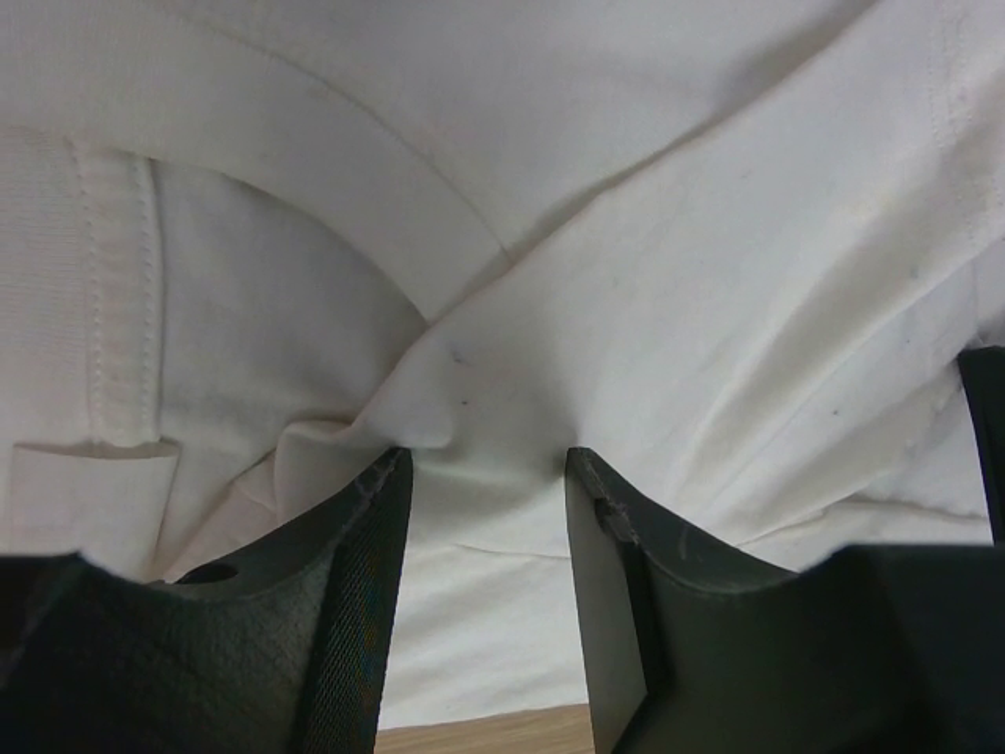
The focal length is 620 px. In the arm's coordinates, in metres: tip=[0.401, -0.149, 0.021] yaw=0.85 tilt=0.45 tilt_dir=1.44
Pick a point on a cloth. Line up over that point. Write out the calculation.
Cloth: at (685, 239)
Going straight down, the gripper lands at: (481, 441)
Error right in the image ~ 0.050 m
Error up in the image ~ 0.046 m
Image right, in the arm's axes = (cos(yaw), sin(yaw)) = (cos(0.85), sin(0.85)) = (0.660, 0.751)
Image up, in the arm's axes = (-sin(yaw), cos(yaw)) = (-0.751, 0.660)
Move = error right * image right + error up * image up = 0.050 * (0.660, 0.751) + 0.046 * (-0.751, 0.660) = (-0.002, 0.068) m
Target = tip + move = (0.401, -0.149) + (-0.002, 0.068) = (0.399, -0.081) m
Length of the move = sqrt((-0.002)**2 + 0.068**2) = 0.068 m
Lined up already (within 0.02 m)? 0.068 >= 0.02, so no
